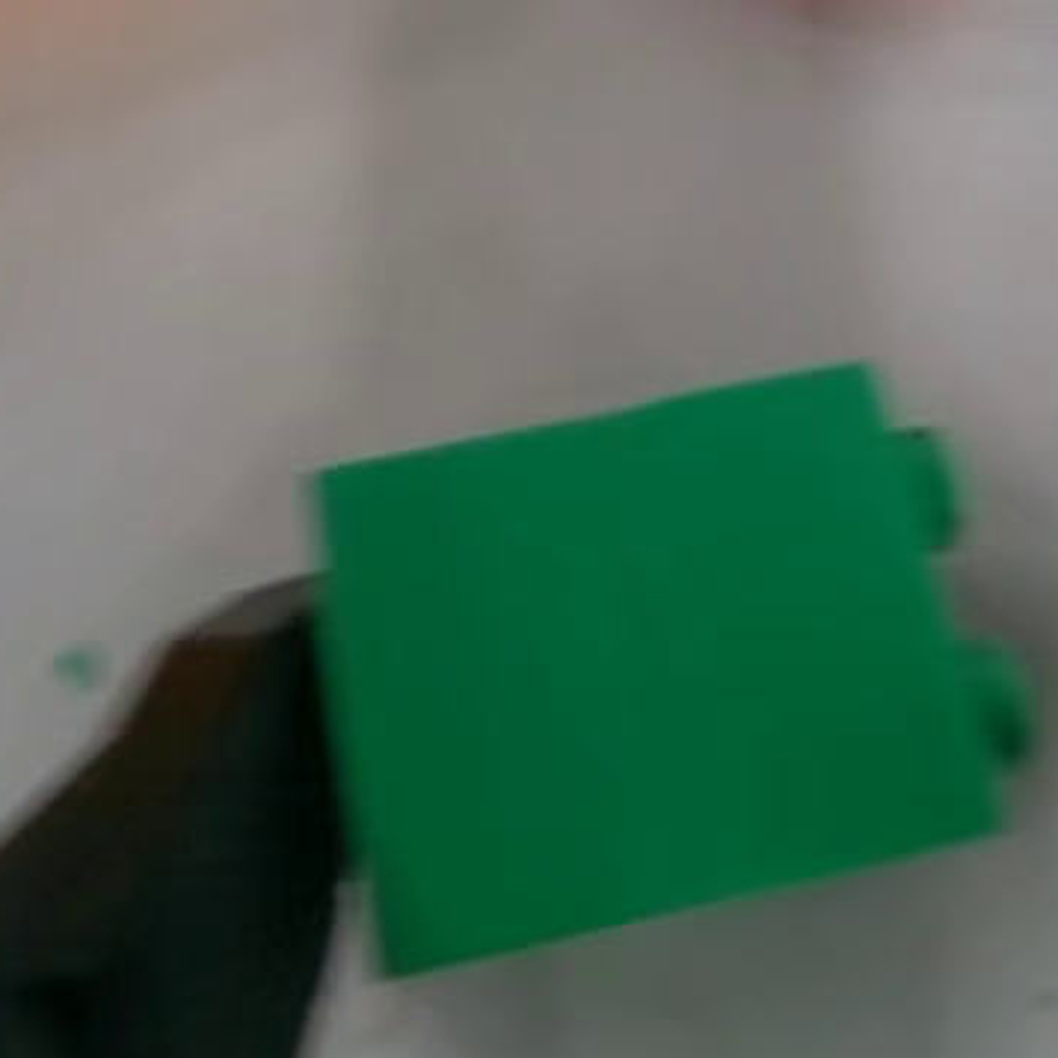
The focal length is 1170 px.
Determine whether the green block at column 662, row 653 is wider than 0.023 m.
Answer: Yes.
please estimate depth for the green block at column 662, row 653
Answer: It's 0.081 m away.
